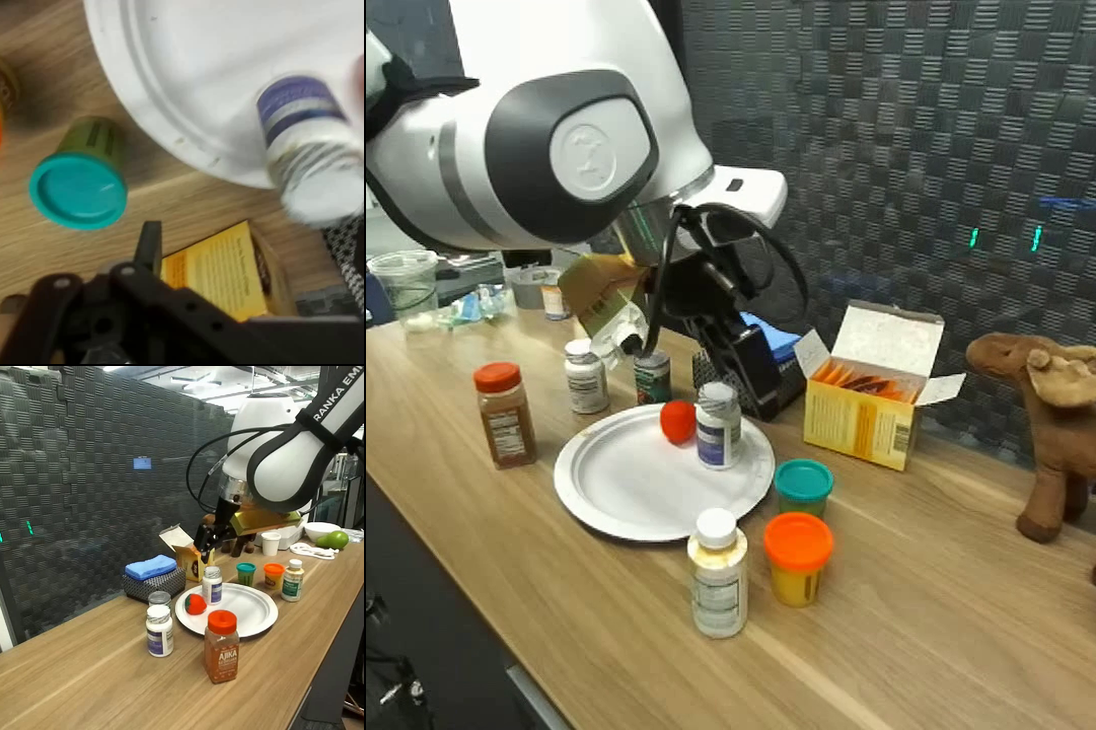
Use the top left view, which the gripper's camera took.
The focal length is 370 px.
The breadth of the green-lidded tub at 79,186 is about 0.046 metres.
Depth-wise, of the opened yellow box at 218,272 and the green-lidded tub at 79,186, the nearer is the green-lidded tub.
